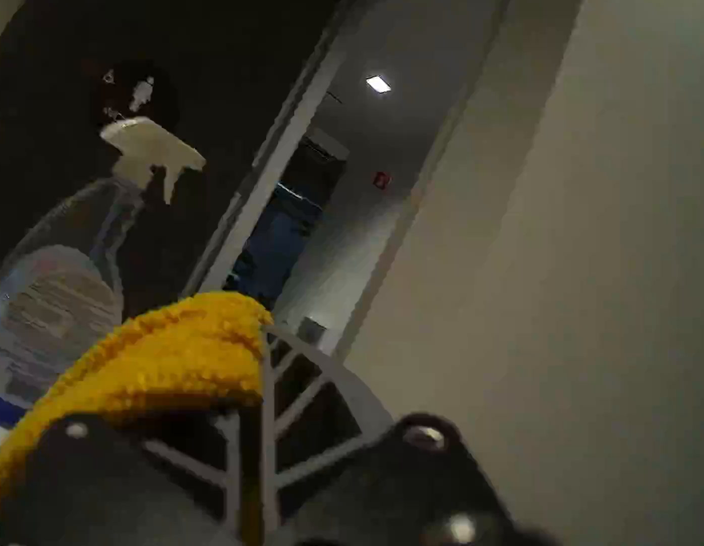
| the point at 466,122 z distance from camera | 38 in |
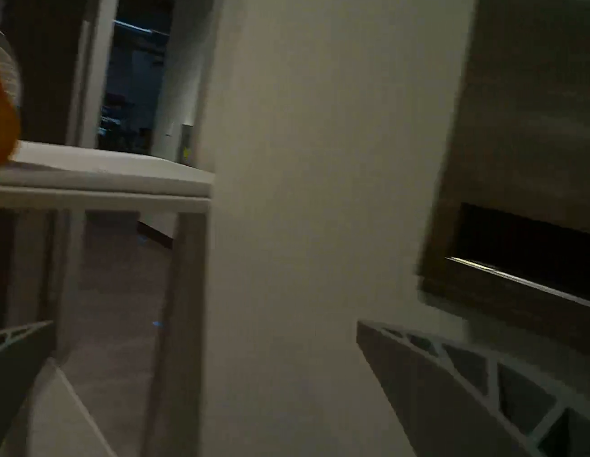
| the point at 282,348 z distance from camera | 18 in |
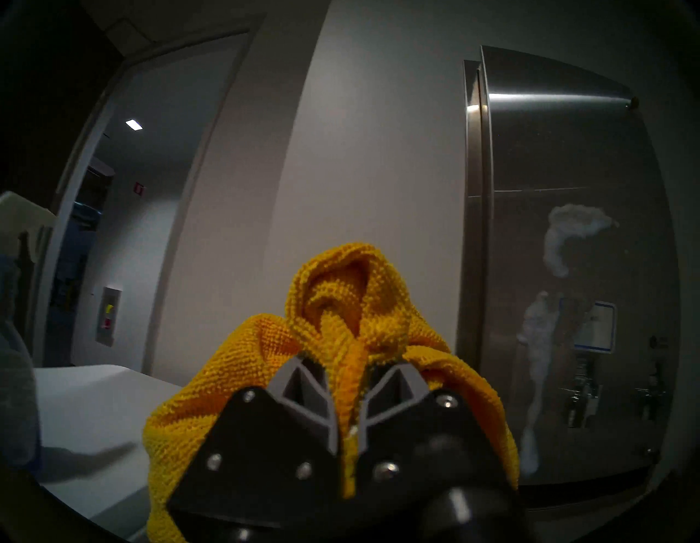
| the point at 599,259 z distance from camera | 11 in |
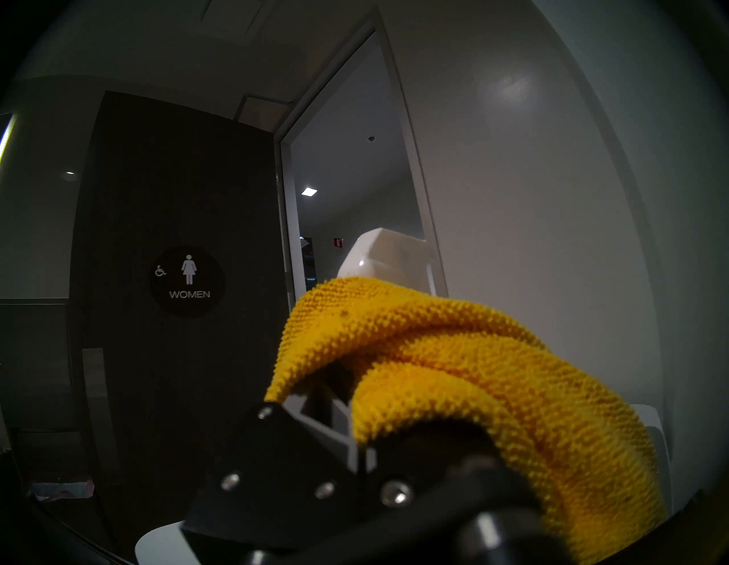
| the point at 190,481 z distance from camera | 35 in |
